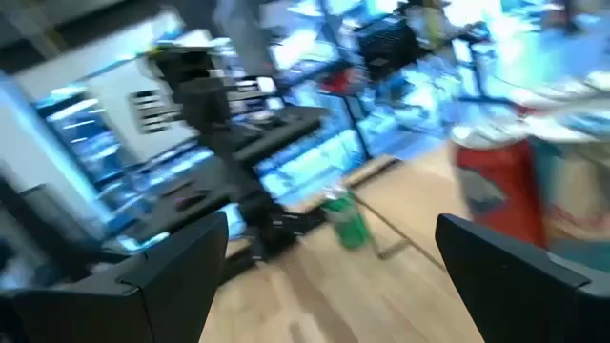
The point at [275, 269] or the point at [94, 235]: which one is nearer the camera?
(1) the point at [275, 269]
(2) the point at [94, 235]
(1)

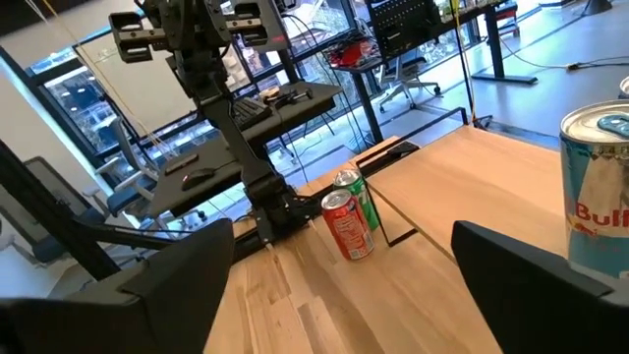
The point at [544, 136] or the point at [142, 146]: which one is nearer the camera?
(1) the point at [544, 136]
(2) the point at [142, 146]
(1)

